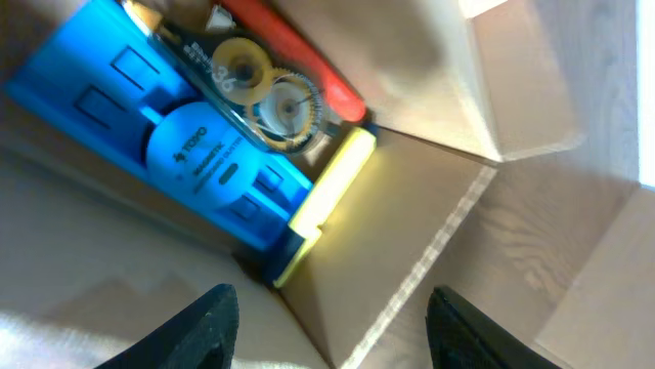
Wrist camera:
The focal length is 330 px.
How far does the camera sit from pixel (328, 181)?

about 204 mm

Looking at this photo, what's the depth of pixel (53, 188)?

about 139 mm

Is pixel (365, 122) nearer the camera than pixel (412, 178), or is it the reverse?

pixel (412, 178)

Find the distance between pixel (105, 157) and the camera.

about 141 mm

distance camera pixel (171, 245)

about 169 mm

what is distance of pixel (328, 257) to the camera

about 200 mm

Estimate, in the real 3D scene, the distance from pixel (328, 181) to pixel (328, 257).

about 46 mm

